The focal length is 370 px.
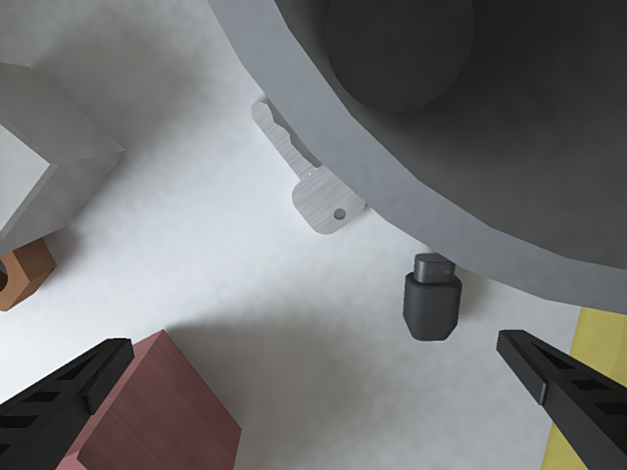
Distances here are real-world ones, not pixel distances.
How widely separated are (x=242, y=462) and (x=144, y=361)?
72mm

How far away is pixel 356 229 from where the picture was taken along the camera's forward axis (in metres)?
0.126

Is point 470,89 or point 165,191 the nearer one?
point 470,89

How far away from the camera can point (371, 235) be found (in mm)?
127

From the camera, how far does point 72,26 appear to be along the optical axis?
107 mm

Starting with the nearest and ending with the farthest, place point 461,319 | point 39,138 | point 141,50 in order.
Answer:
point 39,138
point 141,50
point 461,319

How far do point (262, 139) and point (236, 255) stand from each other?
40 mm

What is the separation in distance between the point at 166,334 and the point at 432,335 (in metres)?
0.095

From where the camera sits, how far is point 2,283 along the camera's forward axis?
0.413 ft

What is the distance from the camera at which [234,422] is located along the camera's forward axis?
0.149m

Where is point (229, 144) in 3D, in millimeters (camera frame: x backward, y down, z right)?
(-117, -29, -27)

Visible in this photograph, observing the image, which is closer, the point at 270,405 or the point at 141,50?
the point at 141,50

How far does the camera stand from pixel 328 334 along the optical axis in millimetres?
139

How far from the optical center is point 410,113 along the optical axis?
10.6 cm

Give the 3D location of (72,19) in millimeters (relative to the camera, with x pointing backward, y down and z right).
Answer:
(-106, -62, -69)

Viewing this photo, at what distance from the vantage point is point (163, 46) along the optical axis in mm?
109
